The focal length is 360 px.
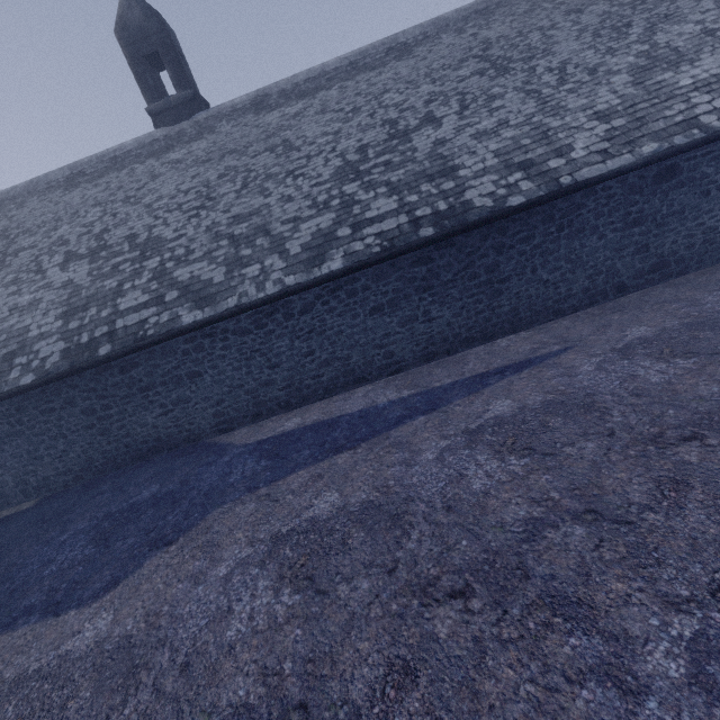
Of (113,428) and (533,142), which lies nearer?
(533,142)

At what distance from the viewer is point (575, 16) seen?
1054cm

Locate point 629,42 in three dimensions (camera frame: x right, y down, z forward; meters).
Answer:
(7.05, -8.31, 9.41)

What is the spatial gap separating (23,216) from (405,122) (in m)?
13.0

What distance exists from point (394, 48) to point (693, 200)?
10.2 metres

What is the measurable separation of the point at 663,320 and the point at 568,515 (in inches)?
214

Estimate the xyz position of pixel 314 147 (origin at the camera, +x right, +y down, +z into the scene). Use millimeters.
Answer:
(-1329, -6185, 10500)

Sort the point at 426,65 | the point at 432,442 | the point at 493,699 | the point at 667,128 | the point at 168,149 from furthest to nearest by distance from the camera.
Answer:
the point at 168,149 → the point at 426,65 → the point at 667,128 → the point at 432,442 → the point at 493,699

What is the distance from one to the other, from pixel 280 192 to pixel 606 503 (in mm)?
9813

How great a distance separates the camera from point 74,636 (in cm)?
469

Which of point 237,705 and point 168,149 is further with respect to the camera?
point 168,149

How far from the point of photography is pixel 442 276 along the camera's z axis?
27.5 ft

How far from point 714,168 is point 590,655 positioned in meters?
10.3

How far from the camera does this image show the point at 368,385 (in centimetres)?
905

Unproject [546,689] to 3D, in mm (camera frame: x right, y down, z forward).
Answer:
(1373, 2426, 2654)

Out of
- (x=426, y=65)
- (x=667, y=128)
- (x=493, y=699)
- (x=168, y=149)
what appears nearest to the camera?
(x=493, y=699)

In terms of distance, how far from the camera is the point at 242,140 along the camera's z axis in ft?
38.4

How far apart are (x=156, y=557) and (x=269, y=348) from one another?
466 cm

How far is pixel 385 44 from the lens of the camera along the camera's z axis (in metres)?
12.2

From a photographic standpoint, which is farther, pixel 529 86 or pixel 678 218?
pixel 529 86

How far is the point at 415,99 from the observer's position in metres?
10.4

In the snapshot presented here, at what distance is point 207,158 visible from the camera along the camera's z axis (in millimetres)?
11609

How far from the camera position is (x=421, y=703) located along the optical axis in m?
2.82
